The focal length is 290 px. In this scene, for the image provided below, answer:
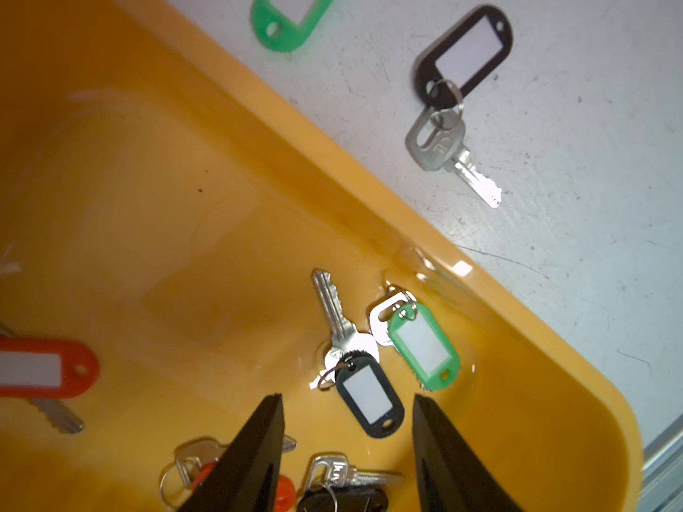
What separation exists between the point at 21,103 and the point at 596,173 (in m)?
0.235

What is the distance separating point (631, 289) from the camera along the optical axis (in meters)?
0.156

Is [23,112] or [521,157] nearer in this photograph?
[23,112]

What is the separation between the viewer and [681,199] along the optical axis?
0.490 ft

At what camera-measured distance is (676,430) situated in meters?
0.186

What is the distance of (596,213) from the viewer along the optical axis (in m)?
0.143

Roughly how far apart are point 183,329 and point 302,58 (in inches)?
4.38

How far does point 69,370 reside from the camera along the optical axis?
11.4 cm

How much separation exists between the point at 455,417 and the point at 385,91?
0.502ft

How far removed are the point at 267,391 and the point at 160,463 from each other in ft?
0.183

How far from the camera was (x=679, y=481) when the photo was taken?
0.643 feet

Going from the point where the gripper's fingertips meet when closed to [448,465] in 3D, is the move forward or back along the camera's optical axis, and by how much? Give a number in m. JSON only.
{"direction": "back", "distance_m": 0.030}

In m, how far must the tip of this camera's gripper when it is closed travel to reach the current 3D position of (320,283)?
0.048

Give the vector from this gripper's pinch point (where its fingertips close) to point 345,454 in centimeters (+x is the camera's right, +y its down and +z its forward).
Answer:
(0.0, 4.5, 5.0)

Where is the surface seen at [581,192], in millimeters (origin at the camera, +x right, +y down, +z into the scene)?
(119, -29, 139)

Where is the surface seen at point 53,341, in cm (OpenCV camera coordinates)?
(-11.1, 3.1, 11.2)

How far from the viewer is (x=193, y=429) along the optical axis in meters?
0.130

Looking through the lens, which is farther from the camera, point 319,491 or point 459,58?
point 319,491

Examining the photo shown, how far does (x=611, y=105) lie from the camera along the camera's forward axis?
0.132 meters

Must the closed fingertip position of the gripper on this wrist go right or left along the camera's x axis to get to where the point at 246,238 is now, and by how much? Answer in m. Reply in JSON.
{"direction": "left", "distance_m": 0.040}

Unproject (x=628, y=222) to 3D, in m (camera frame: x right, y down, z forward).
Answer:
(0.150, -0.017, 0.147)

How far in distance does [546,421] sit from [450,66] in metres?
0.142

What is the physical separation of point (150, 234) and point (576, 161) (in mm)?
191

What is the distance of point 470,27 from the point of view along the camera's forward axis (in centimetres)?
11.5
